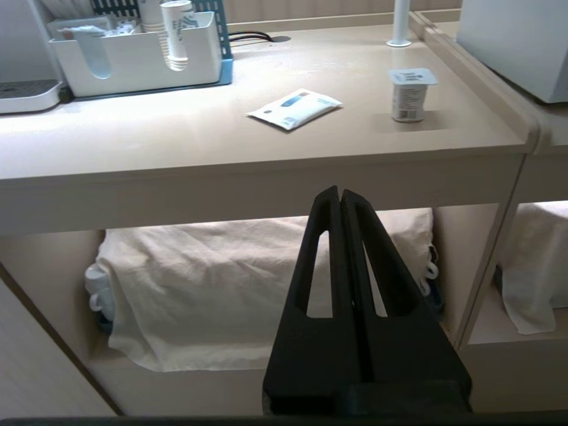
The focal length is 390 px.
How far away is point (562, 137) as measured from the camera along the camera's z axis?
19.68 inches

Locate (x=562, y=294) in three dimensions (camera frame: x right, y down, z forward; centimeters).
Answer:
(61.5, 18.1, 80.8)

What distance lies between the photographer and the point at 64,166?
1.804 ft

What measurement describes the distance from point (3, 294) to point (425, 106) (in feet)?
2.54

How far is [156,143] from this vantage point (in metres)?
0.58

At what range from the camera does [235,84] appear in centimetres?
75.1

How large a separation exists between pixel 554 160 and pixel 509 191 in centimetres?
7.1

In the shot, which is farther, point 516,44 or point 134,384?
point 134,384

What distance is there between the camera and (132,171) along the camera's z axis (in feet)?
1.73

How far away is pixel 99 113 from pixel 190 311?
0.44 meters

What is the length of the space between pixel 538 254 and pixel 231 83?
2.404 feet

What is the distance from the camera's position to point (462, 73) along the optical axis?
0.68 metres

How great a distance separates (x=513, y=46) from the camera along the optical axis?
0.61 meters

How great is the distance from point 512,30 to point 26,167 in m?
0.77

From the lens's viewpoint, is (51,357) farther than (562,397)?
No

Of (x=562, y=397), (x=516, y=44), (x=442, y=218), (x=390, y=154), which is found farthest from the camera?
(x=562, y=397)

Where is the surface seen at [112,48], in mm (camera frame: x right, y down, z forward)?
(-305, -292, 703)

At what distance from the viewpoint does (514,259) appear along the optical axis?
33.48 inches

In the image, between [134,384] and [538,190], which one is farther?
[134,384]

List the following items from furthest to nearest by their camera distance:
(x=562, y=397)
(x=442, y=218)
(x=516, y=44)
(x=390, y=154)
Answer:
1. (x=562, y=397)
2. (x=442, y=218)
3. (x=516, y=44)
4. (x=390, y=154)

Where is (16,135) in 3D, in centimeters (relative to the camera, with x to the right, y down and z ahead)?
(-43.3, -12.6, 64.8)

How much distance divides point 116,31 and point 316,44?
0.44 meters

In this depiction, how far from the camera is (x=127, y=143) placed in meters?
0.59
